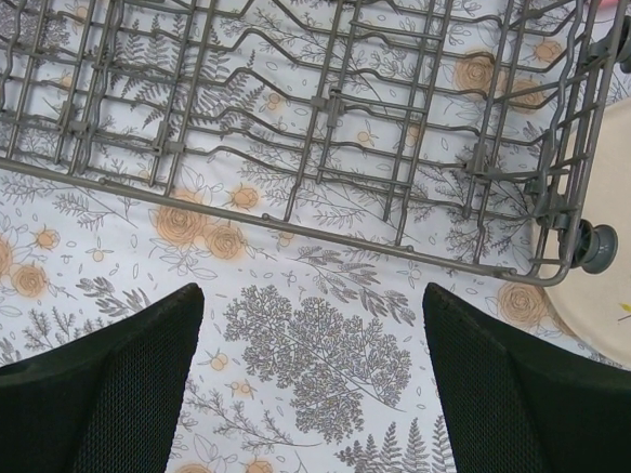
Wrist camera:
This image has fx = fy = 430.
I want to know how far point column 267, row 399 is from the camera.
around 34.1 cm
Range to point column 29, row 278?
around 35.6 cm
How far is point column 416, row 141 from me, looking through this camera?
around 33.3 cm
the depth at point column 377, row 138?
around 33.6 cm
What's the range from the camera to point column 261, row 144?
around 34.3 cm
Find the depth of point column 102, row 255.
around 35.2 cm
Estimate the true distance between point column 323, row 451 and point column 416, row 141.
around 25.7 cm
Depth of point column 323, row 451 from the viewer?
around 33.8 cm
